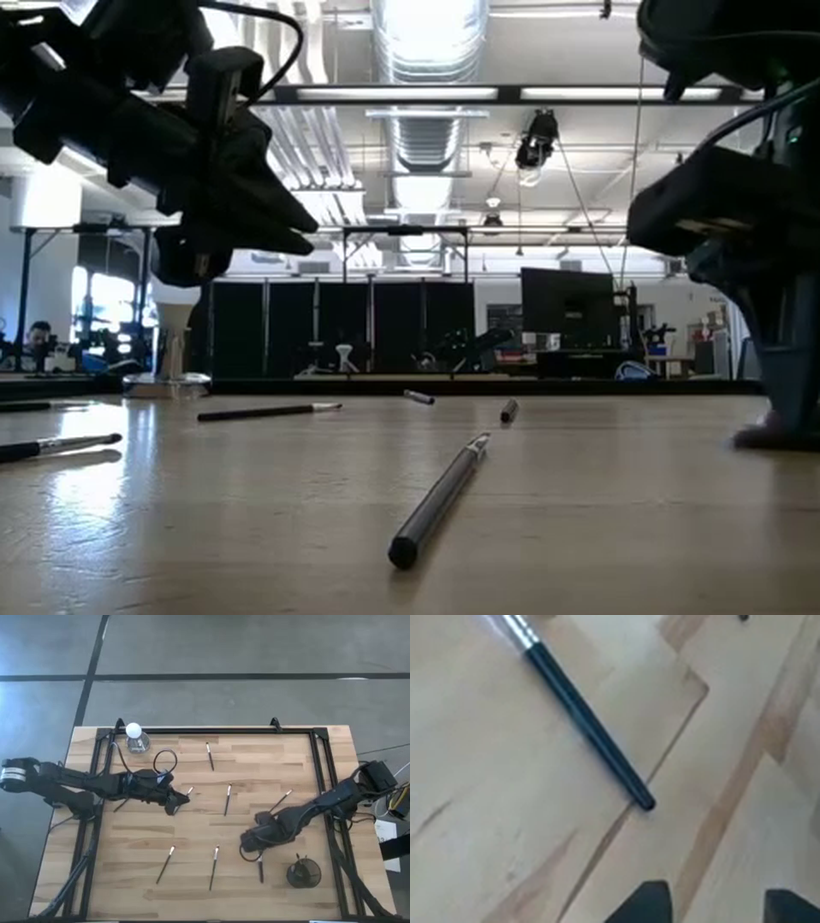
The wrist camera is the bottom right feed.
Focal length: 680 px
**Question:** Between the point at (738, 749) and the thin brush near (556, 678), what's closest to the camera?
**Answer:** The thin brush near (556, 678).

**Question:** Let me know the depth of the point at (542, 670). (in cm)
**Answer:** 28.2 cm.

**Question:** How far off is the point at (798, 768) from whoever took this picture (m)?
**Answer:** 0.371 m.

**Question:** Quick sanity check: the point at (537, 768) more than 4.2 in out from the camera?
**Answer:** Yes.

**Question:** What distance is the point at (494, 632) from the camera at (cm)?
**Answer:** 27.8 cm.

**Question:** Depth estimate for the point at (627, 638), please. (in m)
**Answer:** 0.328 m.

